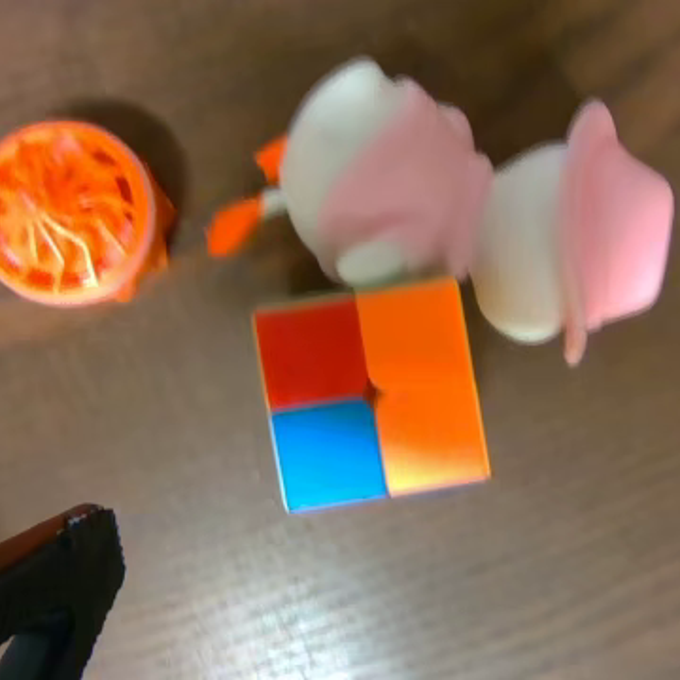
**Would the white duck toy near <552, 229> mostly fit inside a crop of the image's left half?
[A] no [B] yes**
A

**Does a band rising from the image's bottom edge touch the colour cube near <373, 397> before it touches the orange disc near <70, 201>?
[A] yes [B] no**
A

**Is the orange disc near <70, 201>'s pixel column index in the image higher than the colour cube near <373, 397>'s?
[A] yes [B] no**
B

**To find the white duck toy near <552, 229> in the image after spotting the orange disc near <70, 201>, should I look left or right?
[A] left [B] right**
B

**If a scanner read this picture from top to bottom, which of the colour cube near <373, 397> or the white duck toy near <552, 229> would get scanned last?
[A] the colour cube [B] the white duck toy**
A

